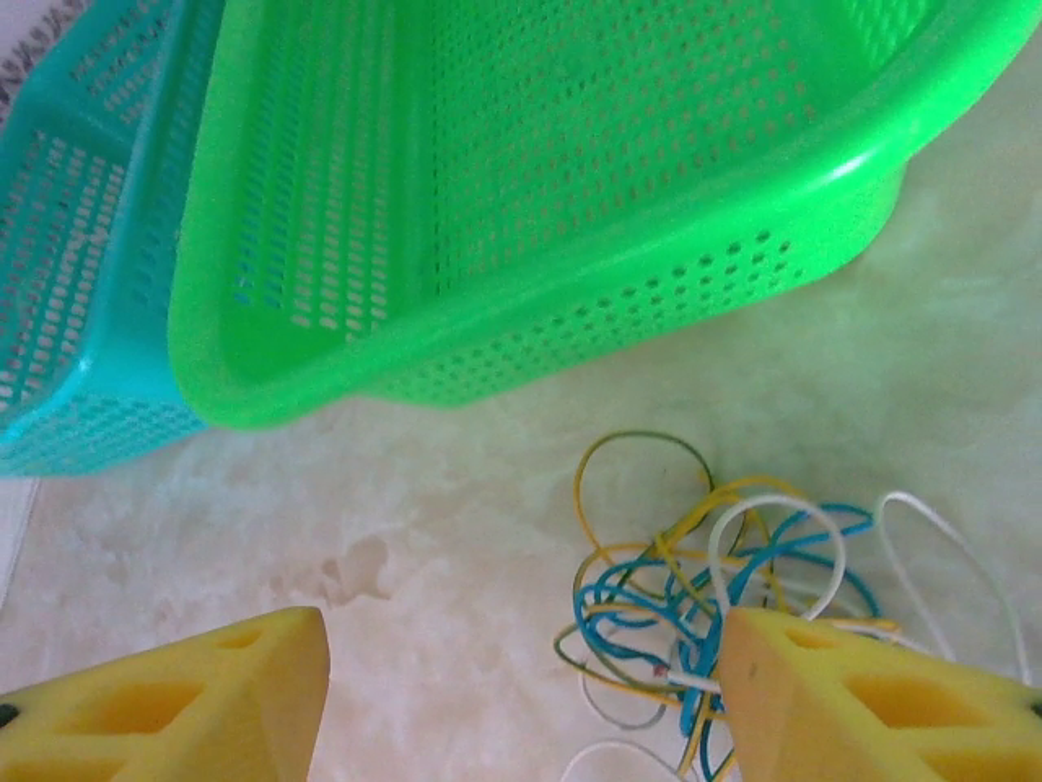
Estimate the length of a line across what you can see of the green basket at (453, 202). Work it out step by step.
Real size: about 24.4 cm
Edges: (186, 213), (889, 213)
Size in pixels = 889 - 186 = 703 px
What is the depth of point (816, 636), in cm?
8.0
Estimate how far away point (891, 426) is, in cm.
17.7
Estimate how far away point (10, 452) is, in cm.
33.2
